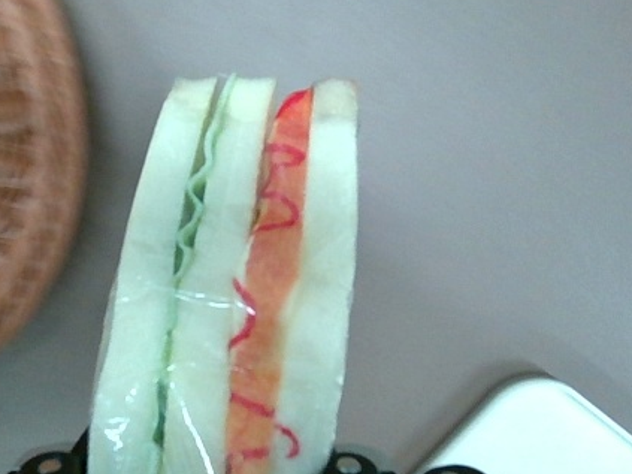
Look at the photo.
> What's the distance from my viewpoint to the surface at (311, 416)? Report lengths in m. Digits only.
0.118
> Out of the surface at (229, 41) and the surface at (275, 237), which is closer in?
surface at (275, 237)
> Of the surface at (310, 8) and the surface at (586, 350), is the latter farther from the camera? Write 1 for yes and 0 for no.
1
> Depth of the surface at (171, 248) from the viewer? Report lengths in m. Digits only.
0.131
